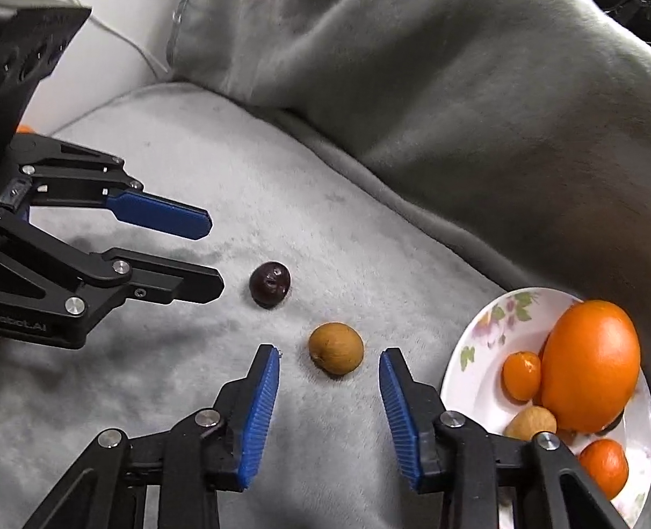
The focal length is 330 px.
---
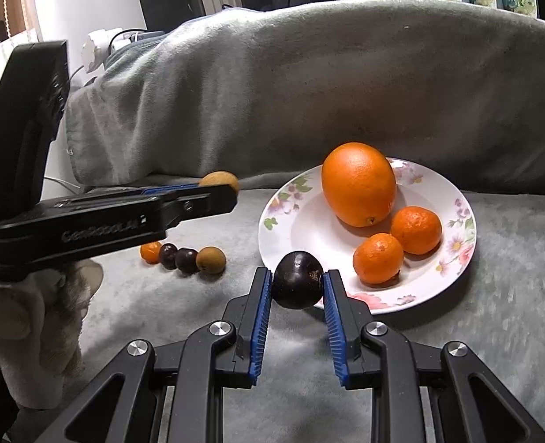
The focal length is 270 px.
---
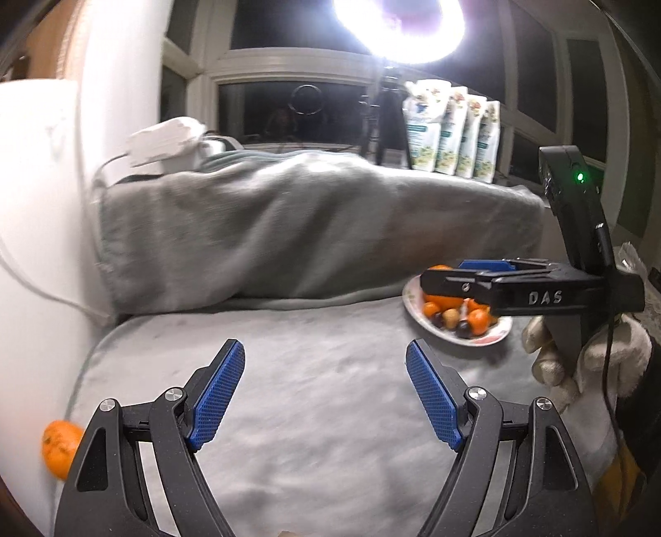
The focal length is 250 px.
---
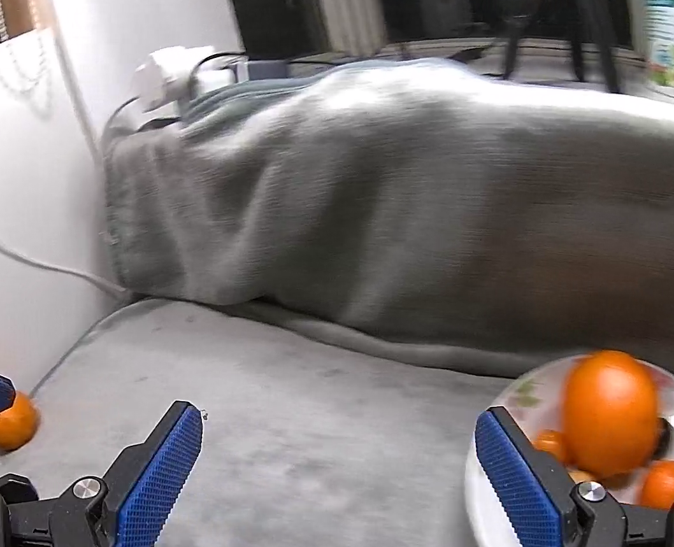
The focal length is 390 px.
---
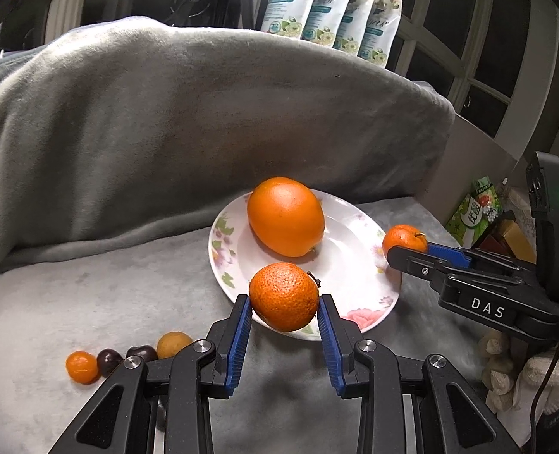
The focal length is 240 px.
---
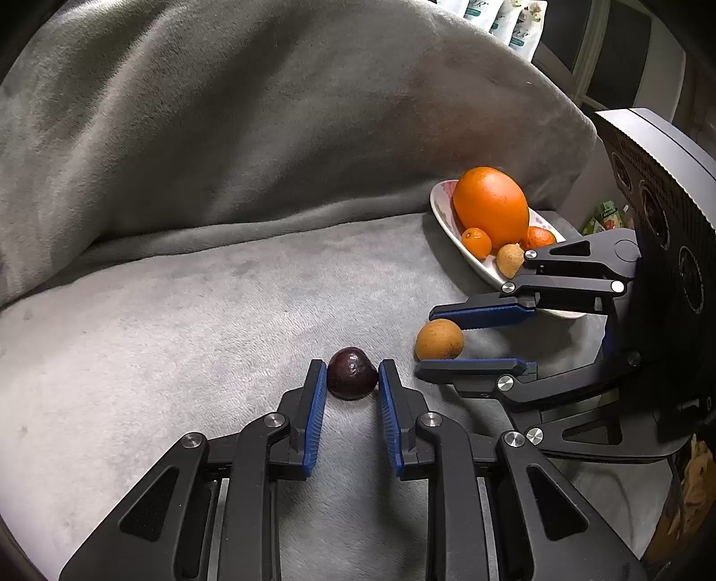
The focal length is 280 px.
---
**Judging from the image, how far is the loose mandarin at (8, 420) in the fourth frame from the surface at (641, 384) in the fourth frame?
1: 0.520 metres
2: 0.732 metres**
1

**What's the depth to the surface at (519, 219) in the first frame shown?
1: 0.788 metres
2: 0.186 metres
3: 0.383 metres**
2

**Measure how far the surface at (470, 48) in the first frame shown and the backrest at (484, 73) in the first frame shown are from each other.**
0.019 metres

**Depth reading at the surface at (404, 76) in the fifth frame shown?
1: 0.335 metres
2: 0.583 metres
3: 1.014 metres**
3

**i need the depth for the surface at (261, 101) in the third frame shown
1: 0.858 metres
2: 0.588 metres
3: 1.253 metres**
1

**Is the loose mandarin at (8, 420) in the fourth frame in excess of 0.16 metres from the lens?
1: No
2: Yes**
2

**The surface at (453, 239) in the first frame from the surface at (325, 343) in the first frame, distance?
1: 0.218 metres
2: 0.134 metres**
2

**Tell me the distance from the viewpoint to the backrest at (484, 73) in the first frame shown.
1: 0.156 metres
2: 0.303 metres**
1

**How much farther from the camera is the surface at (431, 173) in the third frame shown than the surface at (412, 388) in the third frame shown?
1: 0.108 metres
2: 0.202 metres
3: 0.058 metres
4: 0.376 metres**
1

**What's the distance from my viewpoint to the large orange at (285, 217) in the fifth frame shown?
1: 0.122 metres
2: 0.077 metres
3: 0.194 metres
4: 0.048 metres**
3

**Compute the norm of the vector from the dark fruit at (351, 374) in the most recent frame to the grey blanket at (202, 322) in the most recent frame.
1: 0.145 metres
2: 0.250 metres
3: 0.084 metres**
3

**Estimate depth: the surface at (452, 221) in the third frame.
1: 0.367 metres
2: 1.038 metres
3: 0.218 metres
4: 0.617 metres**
1

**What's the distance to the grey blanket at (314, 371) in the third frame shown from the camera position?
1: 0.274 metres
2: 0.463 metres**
1

